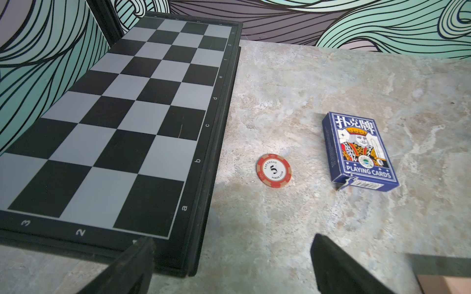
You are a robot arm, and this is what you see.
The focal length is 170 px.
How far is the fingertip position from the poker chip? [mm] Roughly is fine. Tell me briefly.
107 millimetres, roughly.
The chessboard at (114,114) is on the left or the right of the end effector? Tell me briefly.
Confirmed: left.
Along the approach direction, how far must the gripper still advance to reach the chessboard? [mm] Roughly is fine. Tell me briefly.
Around 107 millimetres to go.
